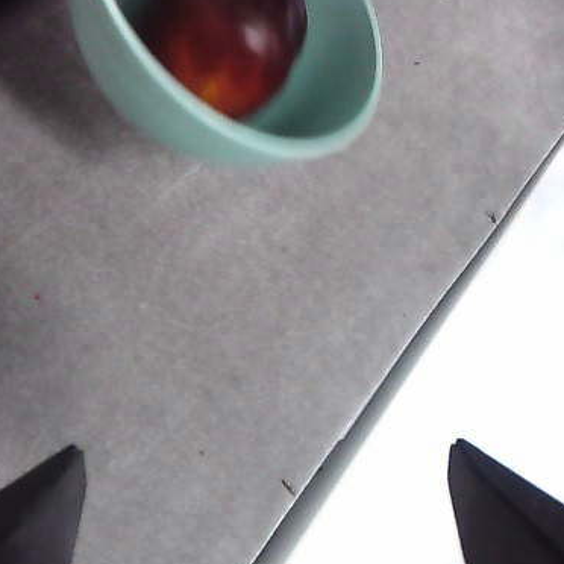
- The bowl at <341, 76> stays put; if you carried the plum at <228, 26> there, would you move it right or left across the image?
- right
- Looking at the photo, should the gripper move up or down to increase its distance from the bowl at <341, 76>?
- down
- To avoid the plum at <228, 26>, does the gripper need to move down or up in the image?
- down
